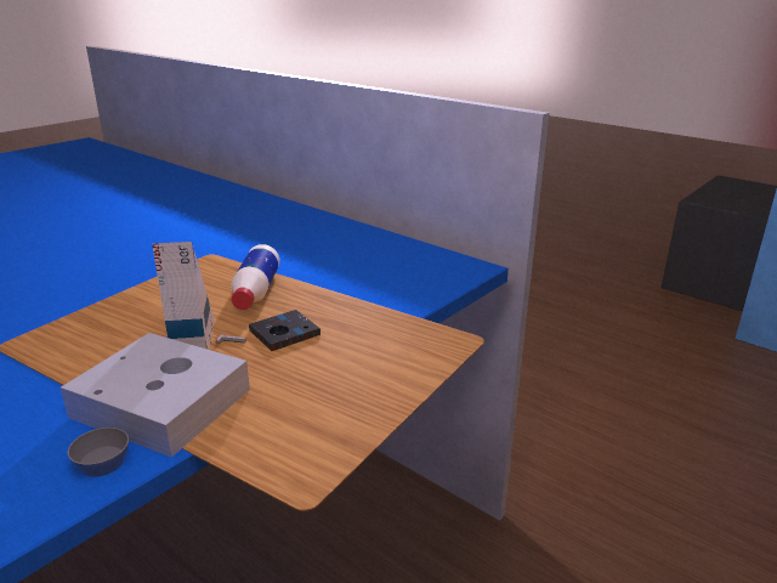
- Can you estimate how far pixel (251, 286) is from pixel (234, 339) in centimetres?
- 10 centimeters
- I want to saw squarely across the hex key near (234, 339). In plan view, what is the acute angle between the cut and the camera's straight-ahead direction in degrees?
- 11°
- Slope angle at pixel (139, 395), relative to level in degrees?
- 0°
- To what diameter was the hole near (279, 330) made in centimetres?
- 3 centimeters
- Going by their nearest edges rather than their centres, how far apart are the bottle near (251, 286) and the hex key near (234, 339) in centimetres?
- 6 centimeters
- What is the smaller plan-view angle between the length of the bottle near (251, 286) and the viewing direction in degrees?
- 2°
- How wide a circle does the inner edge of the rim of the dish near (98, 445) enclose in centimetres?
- 5 centimeters
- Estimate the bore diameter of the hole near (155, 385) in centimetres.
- 2 centimeters
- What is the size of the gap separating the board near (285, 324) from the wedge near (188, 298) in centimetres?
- 5 centimeters
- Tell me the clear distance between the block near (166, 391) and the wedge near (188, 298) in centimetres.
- 1 centimeter
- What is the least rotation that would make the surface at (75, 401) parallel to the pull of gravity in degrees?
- 0°
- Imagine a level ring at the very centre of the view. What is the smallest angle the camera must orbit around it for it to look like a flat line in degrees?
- 26°
